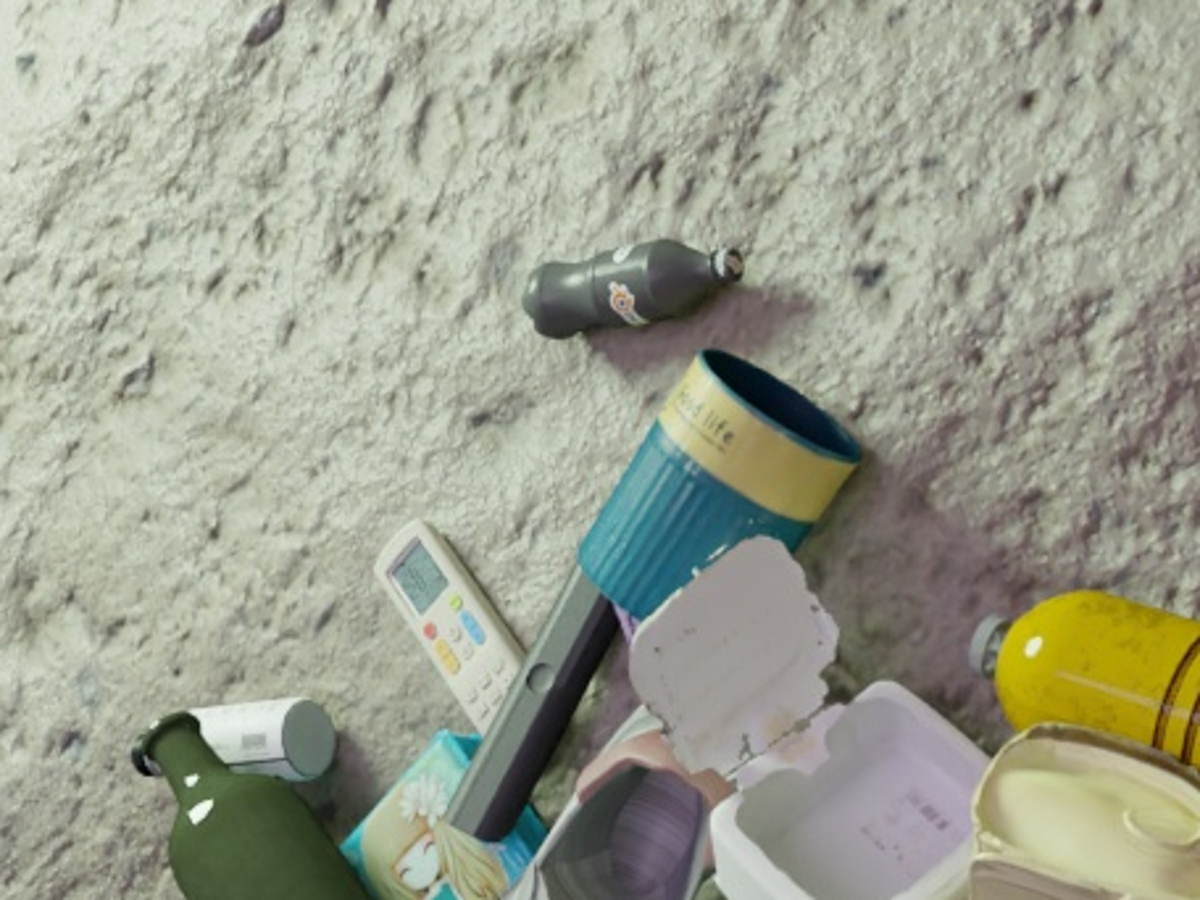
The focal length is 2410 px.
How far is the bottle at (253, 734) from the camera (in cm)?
121.6
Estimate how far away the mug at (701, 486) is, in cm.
105.0
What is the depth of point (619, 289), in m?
1.08
